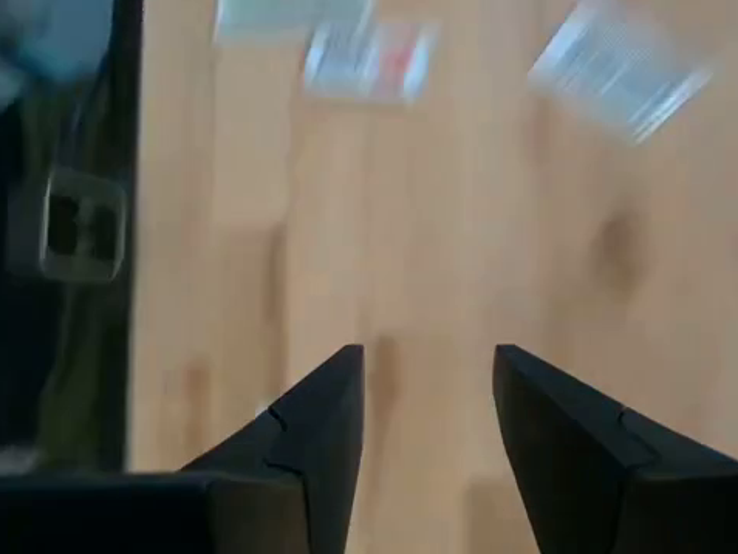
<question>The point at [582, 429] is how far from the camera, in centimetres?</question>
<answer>About 6.6 cm.</answer>
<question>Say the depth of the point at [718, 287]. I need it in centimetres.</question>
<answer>19.8 cm or so.</answer>
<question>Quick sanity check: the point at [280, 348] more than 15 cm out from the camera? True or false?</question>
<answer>True.</answer>
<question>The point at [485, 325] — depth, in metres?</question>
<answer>Approximately 0.226 m.</answer>
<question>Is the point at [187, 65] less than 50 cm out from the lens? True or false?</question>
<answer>True.</answer>
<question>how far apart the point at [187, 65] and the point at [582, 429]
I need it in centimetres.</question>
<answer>About 29.7 cm, straight-line.</answer>
